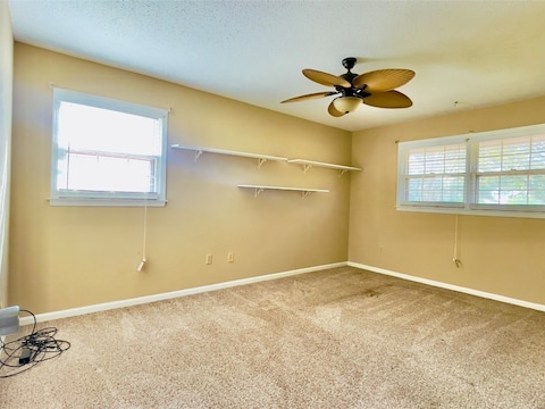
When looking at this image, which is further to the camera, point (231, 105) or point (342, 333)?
point (231, 105)

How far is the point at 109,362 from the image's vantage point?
223 centimetres

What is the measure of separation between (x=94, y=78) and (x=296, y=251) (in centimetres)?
334

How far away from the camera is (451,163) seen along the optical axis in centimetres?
435

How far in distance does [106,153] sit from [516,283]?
4762 millimetres

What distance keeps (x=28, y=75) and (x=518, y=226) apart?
527 cm

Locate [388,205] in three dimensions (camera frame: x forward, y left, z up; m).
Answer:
(5.03, -1.84, -0.01)

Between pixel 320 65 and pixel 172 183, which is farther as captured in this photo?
pixel 172 183

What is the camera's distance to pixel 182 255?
3.69 m

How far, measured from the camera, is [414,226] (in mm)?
4680

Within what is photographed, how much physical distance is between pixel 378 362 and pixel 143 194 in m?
2.70

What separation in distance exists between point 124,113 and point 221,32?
1.42 metres

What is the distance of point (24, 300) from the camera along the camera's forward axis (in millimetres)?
2810

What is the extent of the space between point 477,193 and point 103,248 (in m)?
4.43

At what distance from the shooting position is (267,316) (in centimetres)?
312

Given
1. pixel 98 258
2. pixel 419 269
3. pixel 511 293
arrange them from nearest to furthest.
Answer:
1. pixel 98 258
2. pixel 511 293
3. pixel 419 269

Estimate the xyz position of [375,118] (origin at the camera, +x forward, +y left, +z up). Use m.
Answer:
(4.69, -1.52, 1.26)

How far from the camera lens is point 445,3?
2.04 meters

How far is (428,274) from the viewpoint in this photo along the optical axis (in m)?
4.51

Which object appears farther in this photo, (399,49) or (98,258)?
(98,258)

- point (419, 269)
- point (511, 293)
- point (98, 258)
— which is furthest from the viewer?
point (419, 269)

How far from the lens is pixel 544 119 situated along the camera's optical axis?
356 centimetres

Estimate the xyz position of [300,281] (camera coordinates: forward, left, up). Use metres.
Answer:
(4.46, -0.39, -1.07)
